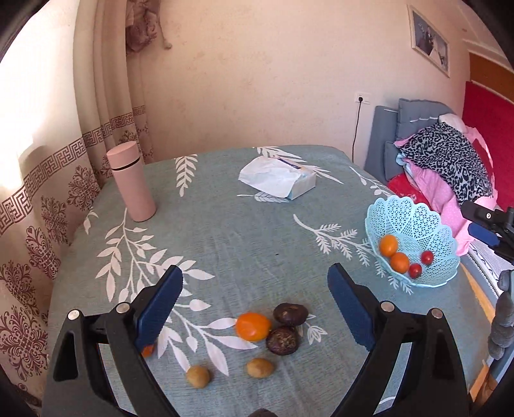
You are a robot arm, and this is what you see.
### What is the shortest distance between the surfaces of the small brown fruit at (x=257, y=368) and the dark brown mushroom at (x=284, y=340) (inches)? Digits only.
0.6

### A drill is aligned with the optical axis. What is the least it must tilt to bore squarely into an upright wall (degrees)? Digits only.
39

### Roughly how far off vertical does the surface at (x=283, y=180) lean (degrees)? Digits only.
53

